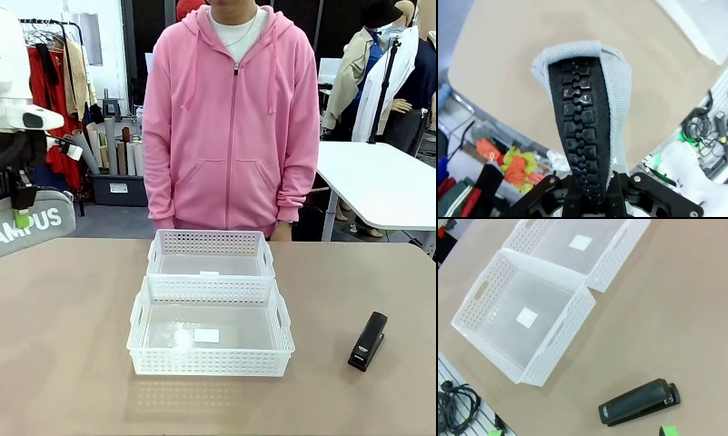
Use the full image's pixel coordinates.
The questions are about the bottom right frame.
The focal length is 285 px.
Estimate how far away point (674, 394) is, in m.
0.40
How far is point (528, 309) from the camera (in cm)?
61.4
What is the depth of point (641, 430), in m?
0.41
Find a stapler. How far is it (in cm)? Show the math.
Position in the image: (638, 402)
Edges: (599, 415), (676, 388)
Size in pixels = √((676 − 599)² + (415 − 388)²) = 82 px
True size ≈ 12.1 cm
Distance from the camera = focal length × true size ÷ size in pixels = 285 × 12.1 ÷ 82 = 42.1 cm
